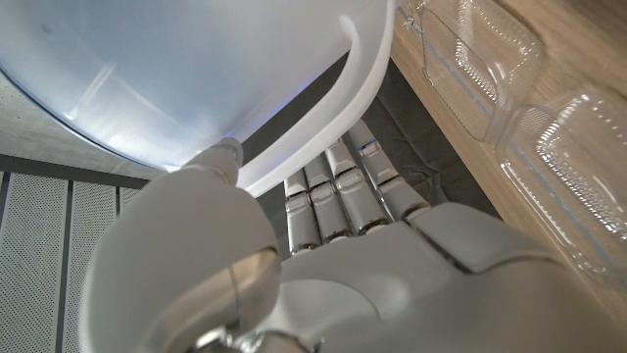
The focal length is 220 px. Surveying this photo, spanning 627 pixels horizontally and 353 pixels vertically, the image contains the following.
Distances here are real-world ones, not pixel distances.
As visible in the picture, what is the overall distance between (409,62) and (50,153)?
159.7 centimetres

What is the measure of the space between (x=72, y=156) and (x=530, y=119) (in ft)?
5.580

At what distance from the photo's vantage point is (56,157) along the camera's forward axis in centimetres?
109.0

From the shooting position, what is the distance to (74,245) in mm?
1042

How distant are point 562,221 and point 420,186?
305mm

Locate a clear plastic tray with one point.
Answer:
[529,112]

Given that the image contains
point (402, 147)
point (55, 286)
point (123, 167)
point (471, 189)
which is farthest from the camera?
point (123, 167)

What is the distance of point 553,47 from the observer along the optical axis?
0.572ft

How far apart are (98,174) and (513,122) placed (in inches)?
69.51

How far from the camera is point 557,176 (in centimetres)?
24.0

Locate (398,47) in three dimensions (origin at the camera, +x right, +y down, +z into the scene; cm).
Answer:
(22.6, -31.2, 55.0)

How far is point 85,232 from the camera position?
1.092 meters

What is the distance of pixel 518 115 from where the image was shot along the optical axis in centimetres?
23.7

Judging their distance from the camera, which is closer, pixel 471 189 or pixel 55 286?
pixel 471 189

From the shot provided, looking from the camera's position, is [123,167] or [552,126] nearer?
[552,126]

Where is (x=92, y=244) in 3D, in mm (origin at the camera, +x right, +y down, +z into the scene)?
(-1083, 287, 1092)

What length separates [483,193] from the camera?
50.7cm

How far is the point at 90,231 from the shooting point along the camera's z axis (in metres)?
1.108
